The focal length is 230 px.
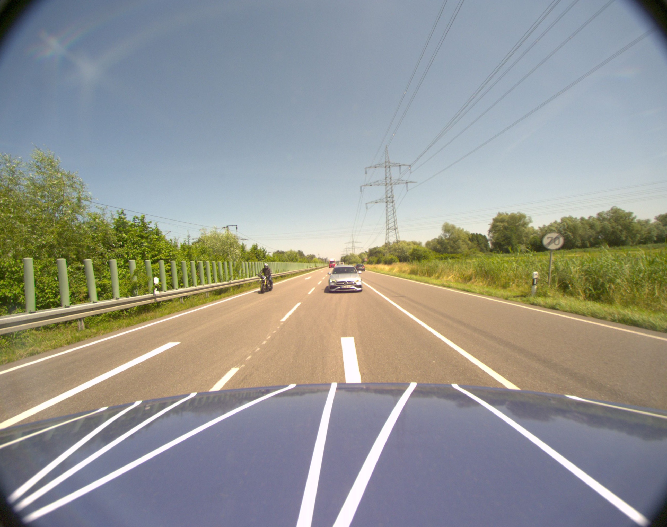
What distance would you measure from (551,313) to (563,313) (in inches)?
10.4

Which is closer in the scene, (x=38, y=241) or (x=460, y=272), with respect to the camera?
(x=38, y=241)

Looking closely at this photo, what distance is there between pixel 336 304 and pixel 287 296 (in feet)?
13.2

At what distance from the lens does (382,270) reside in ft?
128

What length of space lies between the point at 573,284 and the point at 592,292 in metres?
0.59

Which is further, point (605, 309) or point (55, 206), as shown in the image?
point (55, 206)

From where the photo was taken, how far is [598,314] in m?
5.96

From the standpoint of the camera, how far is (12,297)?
20.8 ft

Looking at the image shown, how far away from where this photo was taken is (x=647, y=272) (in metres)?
7.50

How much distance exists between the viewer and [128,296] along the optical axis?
7521 millimetres

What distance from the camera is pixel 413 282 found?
17898mm

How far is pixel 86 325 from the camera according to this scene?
6469 mm

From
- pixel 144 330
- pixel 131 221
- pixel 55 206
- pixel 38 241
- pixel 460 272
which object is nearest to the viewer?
pixel 144 330

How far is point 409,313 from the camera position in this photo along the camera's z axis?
7.50m

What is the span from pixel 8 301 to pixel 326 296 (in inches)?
402

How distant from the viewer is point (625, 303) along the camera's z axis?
6.96 metres

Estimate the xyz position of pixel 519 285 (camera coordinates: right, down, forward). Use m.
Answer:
(9.24, 0.97, 11.73)

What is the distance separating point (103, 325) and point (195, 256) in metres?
8.36

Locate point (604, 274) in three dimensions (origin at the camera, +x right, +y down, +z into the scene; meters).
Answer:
(10.49, 0.33, 9.11)

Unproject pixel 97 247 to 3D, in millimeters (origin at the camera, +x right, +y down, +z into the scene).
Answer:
(-9673, -751, 9549)

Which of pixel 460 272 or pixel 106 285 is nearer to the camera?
pixel 106 285

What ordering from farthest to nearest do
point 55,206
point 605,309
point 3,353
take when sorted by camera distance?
point 55,206
point 605,309
point 3,353

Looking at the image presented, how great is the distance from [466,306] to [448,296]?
2124mm
